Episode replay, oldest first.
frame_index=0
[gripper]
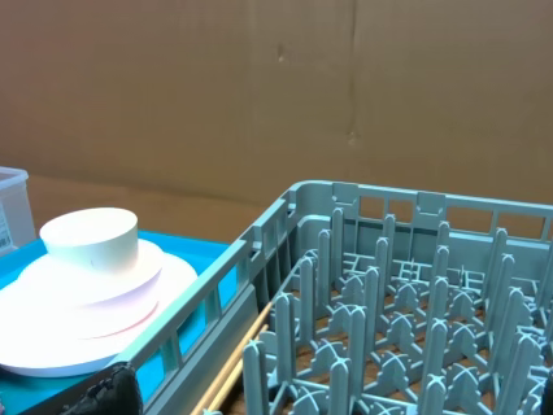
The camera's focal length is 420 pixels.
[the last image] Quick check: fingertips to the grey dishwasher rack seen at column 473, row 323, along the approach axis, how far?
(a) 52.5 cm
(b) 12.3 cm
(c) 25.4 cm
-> c
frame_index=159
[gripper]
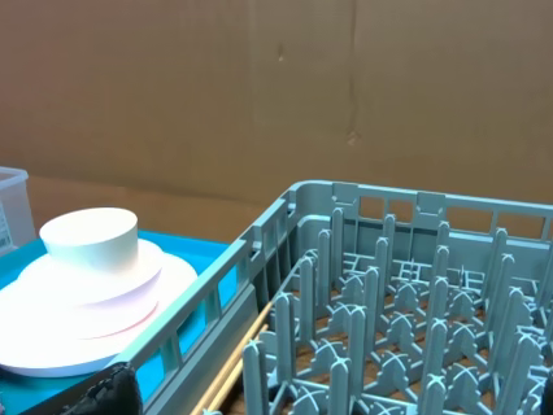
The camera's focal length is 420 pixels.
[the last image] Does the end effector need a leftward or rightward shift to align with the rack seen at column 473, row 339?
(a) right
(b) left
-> a
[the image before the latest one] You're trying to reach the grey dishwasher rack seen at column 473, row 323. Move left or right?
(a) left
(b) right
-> b
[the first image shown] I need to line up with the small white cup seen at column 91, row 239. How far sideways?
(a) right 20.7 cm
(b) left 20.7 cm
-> b
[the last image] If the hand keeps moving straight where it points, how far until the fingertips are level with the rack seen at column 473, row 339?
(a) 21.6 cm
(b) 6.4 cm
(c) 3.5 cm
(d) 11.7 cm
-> a
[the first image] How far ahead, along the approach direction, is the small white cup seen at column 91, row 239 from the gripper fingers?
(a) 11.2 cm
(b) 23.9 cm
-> b
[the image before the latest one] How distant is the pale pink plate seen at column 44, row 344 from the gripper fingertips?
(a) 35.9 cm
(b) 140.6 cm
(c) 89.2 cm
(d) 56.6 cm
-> a
